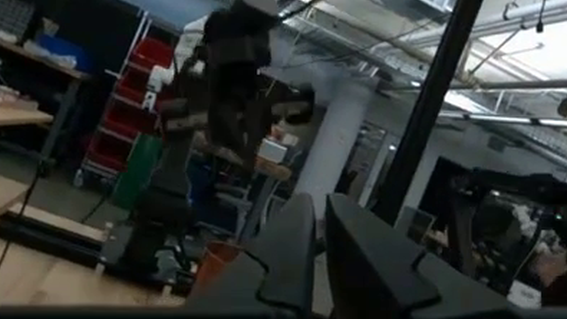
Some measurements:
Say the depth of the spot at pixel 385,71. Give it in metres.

4.99 metres

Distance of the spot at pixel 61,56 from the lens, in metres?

3.63 metres

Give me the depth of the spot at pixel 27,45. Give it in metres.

3.54 metres

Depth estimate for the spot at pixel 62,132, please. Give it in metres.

3.58 metres

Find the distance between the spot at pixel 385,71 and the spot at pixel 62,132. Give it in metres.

3.24 metres

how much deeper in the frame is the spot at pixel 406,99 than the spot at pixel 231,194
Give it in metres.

2.14 metres

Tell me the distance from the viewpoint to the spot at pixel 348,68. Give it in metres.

4.95 metres

